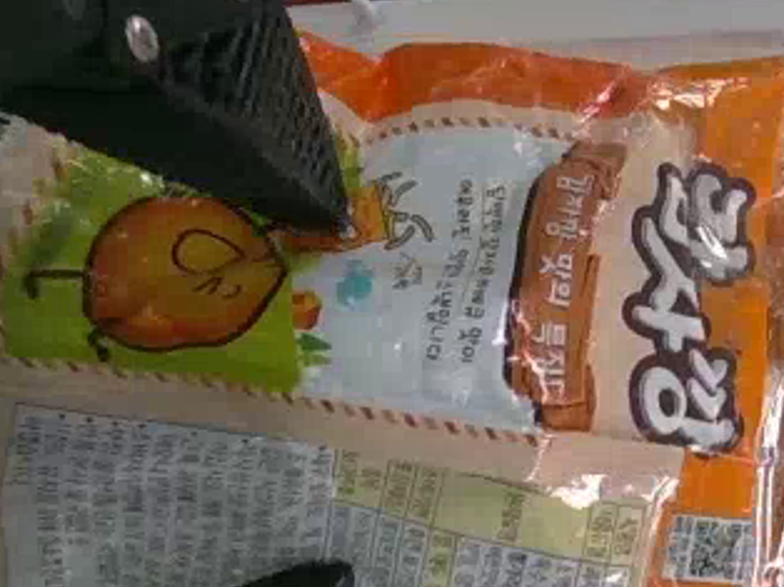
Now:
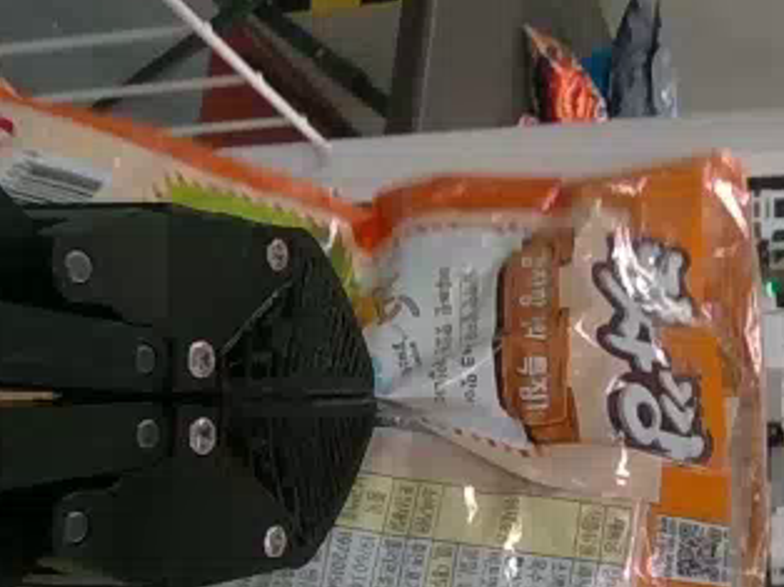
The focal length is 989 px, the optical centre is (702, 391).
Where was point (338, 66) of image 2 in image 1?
out of view
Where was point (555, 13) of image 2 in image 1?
out of view
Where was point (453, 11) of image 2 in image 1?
out of view
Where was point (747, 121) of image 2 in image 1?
out of view
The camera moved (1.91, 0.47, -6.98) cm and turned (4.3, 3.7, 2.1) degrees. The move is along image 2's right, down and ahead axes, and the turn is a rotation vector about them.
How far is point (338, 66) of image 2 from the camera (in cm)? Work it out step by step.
Same point in image 1: out of view, so can't triangulate
Depth by eye: about 128.5 cm
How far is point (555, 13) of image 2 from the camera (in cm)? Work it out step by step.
Same point in image 1: out of view, so can't triangulate
Depth by eye: about 146.3 cm
